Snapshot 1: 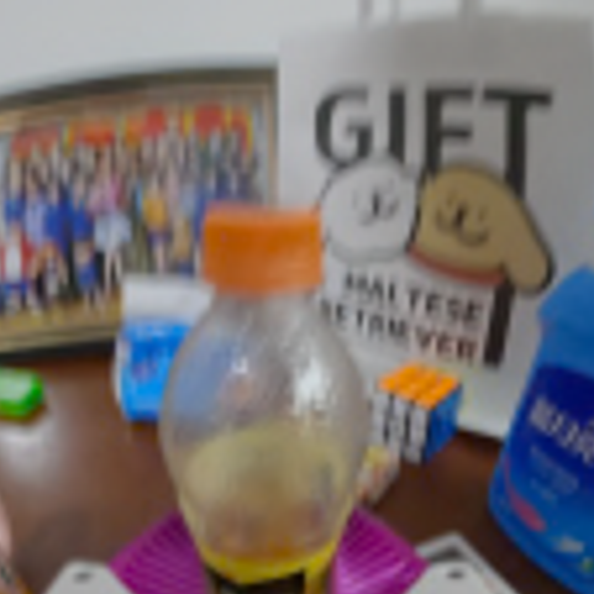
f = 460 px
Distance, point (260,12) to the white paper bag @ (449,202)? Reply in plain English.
About 424 mm.
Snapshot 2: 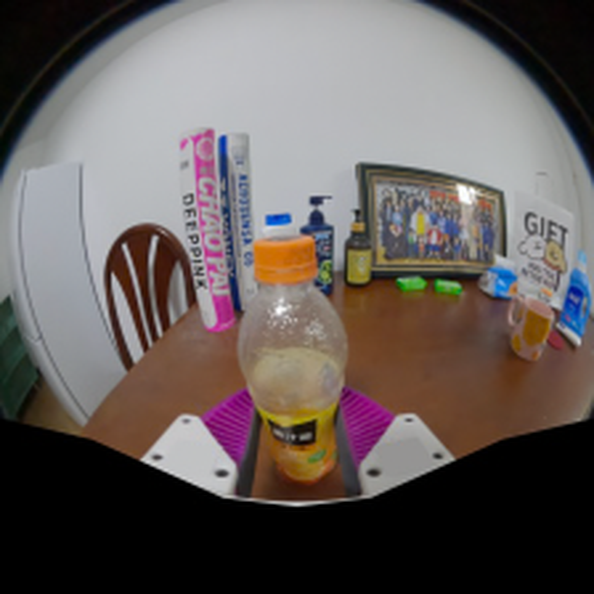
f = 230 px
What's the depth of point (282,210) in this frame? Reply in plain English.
Somewhere near 695 mm.
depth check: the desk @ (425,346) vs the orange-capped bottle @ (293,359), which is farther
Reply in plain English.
the desk
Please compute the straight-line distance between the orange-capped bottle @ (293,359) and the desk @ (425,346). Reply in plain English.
Close to 347 mm.
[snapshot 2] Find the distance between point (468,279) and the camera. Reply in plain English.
That's 643 mm.
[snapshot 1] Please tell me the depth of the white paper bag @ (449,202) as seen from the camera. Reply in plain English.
About 343 mm from the camera.
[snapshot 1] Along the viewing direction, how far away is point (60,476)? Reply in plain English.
315 mm.
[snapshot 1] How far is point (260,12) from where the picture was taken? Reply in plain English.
Its depth is about 556 mm.
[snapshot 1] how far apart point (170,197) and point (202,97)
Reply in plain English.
Close to 135 mm.
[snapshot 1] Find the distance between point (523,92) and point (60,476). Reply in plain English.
~459 mm
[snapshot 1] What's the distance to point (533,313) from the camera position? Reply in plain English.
It's about 312 mm away.
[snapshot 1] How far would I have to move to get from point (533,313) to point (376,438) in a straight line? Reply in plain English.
approx 159 mm
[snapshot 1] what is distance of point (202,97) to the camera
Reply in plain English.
532 mm.
